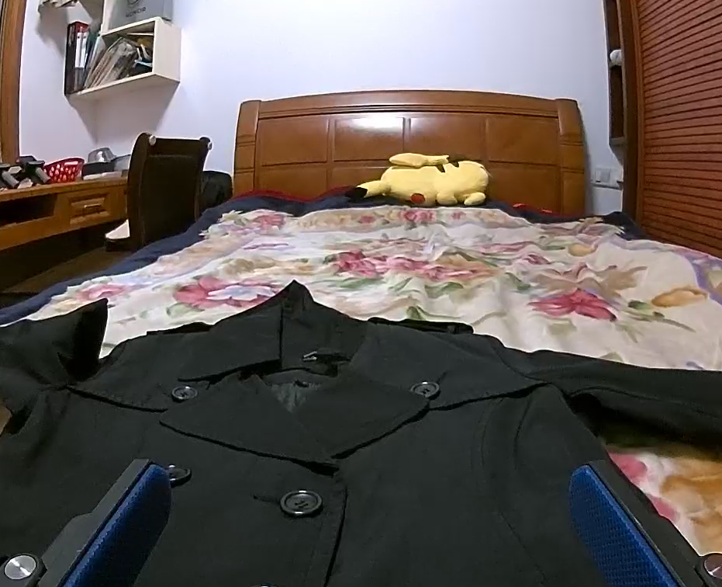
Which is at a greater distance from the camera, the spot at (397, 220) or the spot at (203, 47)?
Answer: spot at (203, 47)
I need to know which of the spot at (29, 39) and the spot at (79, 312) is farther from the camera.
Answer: spot at (29, 39)
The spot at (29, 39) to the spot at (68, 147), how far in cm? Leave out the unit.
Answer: 56
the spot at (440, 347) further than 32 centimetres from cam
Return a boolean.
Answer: true
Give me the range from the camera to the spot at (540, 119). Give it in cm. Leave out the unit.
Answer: 168
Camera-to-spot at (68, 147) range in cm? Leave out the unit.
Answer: 188
